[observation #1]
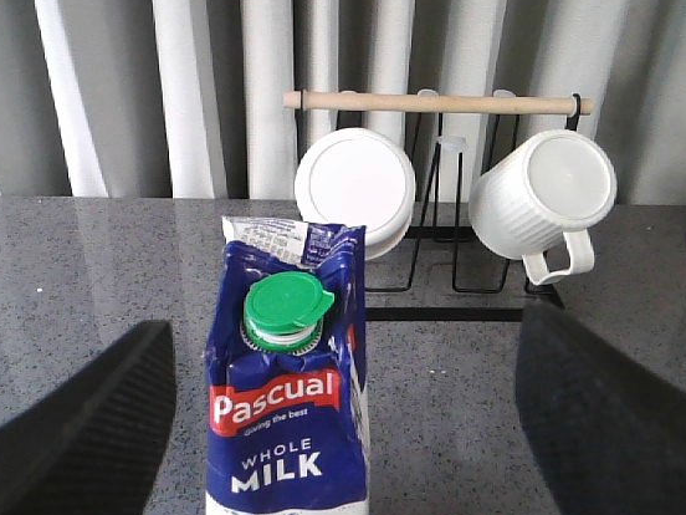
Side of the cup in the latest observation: right.
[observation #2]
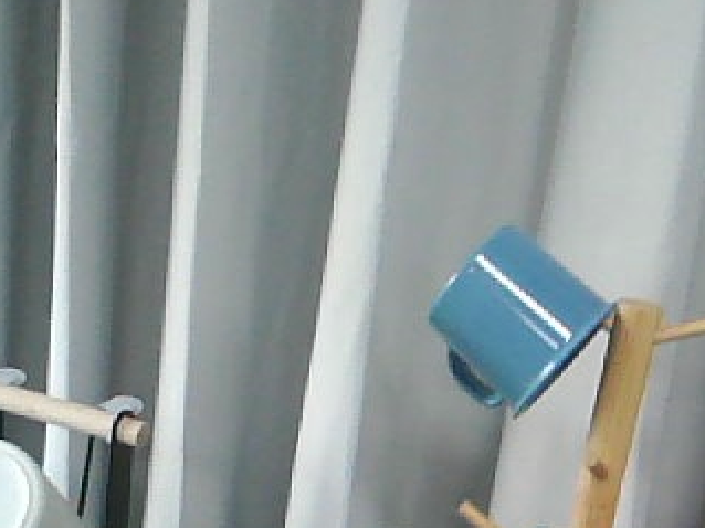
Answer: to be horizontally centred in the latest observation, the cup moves left.
